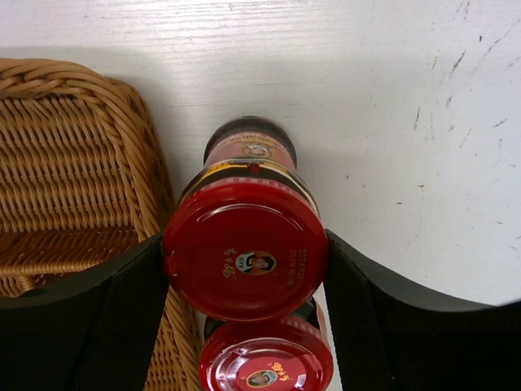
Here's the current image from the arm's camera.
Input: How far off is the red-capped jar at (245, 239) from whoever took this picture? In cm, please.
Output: 11.9
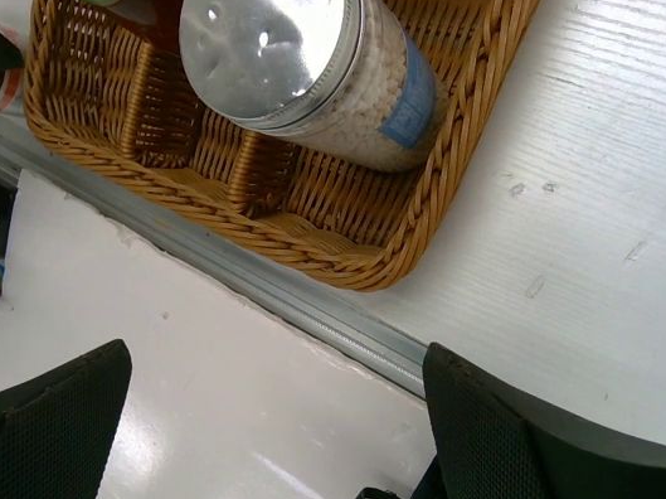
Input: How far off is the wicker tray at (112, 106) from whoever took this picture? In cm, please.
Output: 36.7
